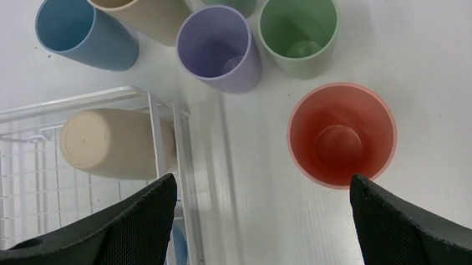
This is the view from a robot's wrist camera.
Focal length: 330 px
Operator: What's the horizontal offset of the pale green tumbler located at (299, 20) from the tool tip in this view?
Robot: Right 1.7 in
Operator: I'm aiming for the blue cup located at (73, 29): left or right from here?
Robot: Left
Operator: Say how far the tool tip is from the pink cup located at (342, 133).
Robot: About 10.0 in
